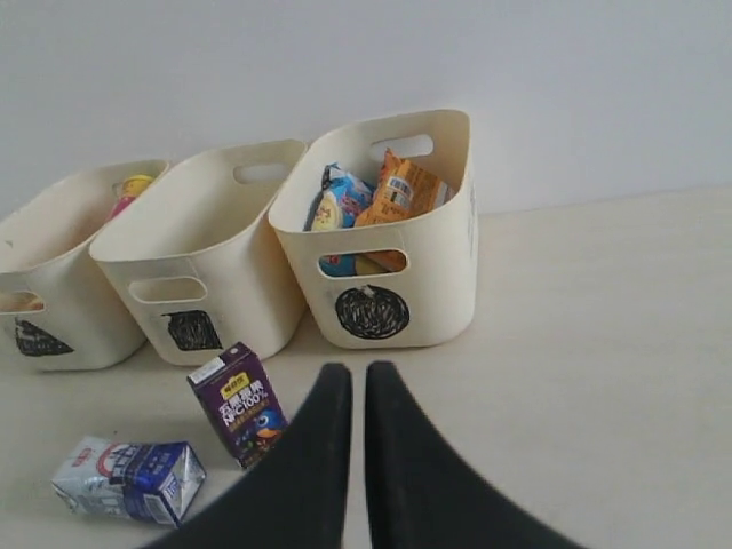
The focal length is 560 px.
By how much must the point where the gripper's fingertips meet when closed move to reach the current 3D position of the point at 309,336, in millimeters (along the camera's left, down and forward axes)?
(56, 58, 461)

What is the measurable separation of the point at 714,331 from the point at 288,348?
0.379 metres

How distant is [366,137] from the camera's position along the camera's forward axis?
0.652 m

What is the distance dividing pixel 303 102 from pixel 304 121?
0.024 meters

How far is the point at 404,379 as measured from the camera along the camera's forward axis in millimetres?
498

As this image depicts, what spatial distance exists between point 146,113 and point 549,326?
52.9 cm

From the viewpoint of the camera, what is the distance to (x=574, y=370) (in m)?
0.459

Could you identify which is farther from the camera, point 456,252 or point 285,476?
point 456,252

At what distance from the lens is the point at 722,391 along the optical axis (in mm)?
409

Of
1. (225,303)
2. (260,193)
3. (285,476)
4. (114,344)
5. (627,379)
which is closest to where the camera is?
(285,476)

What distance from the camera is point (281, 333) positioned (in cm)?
56.2

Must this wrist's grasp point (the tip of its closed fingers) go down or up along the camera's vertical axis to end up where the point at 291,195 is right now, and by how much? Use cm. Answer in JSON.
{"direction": "up", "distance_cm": 8.6}

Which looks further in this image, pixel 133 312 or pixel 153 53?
pixel 153 53

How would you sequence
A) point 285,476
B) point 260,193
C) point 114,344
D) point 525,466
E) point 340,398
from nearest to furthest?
point 285,476 < point 340,398 < point 525,466 < point 114,344 < point 260,193

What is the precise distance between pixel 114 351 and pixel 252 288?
0.671 feet

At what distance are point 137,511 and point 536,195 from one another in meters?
0.518

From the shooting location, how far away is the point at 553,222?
651mm

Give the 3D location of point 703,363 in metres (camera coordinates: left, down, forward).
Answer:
(-0.259, 0.087, 0.434)

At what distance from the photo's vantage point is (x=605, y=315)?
0.503 metres

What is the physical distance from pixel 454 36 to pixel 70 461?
52.5cm

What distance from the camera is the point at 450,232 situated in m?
0.463

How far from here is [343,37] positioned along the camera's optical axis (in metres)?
0.603

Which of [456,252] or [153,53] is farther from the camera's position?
[153,53]

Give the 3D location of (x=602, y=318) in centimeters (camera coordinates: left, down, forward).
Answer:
(-21.1, 6.1, 50.2)

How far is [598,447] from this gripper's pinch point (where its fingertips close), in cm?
33.8

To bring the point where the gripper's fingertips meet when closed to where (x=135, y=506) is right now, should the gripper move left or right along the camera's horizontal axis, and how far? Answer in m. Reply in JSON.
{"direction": "left", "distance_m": 0.171}

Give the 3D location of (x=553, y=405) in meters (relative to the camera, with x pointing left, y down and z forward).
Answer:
(-0.145, 0.120, 0.436)
